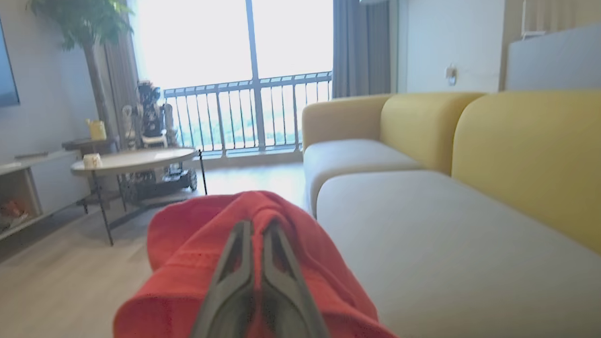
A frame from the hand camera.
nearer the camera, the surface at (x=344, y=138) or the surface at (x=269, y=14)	the surface at (x=344, y=138)
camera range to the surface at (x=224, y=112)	12.5ft
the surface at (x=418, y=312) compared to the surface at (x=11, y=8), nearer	the surface at (x=418, y=312)
